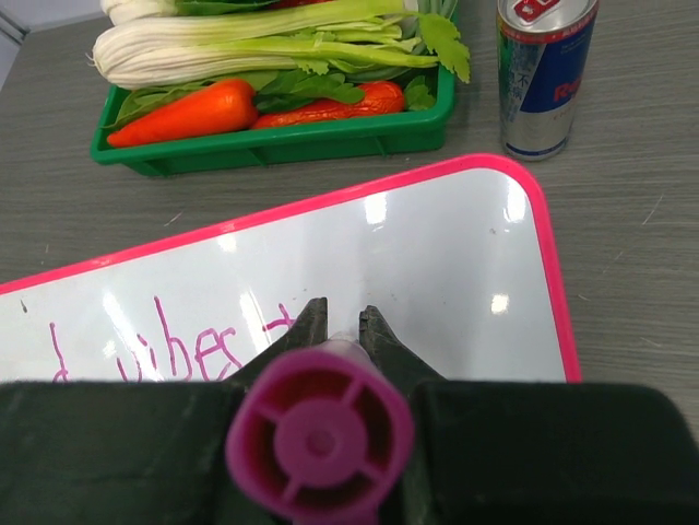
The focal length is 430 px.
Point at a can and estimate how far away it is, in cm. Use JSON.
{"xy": [544, 35], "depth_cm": 22.6}
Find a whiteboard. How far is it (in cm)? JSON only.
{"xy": [445, 245], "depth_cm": 17.1}
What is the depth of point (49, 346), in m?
0.23
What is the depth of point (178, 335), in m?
0.20
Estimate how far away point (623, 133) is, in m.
0.33
